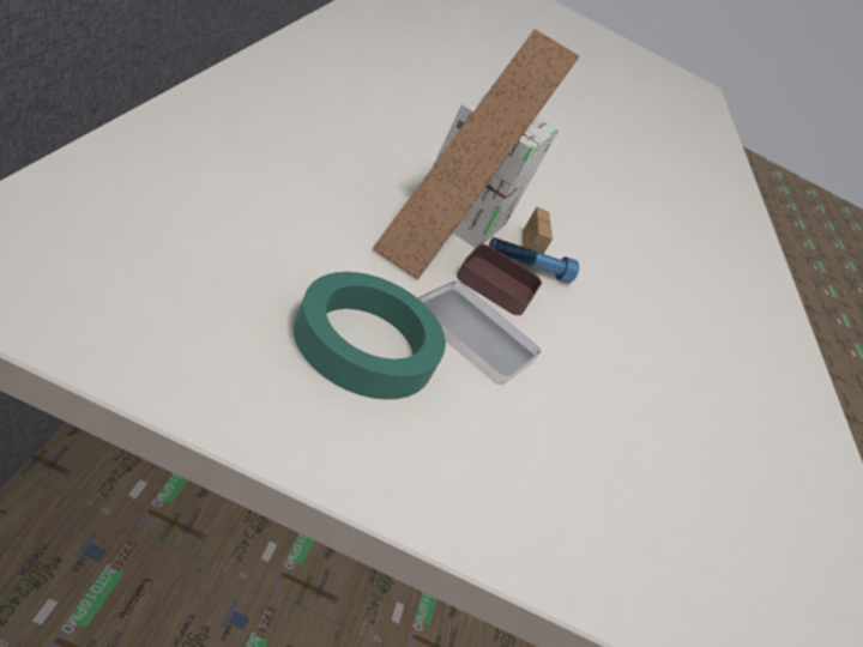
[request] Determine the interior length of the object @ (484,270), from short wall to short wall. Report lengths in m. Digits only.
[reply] 0.07
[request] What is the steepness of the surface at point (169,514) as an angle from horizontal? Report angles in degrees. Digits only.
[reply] 0
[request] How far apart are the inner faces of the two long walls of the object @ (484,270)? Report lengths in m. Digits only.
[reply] 0.05
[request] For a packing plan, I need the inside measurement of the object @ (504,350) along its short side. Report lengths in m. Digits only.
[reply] 0.06
